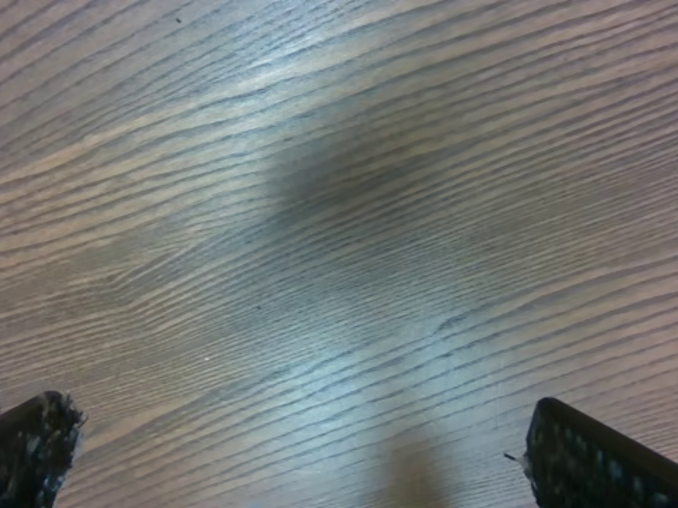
Depth comparison of the spot at pixel (x=134, y=172) and the spot at pixel (x=476, y=433): the farther is the spot at pixel (x=476, y=433).
The distance between the lens and the spot at pixel (x=472, y=247) is 25.5 cm.
The distance separating the spot at pixel (x=472, y=247) and the spot at pixel (x=476, y=455) is roughly 14.3 cm.
The spot at pixel (x=476, y=455) sits 30.2 cm from the camera.
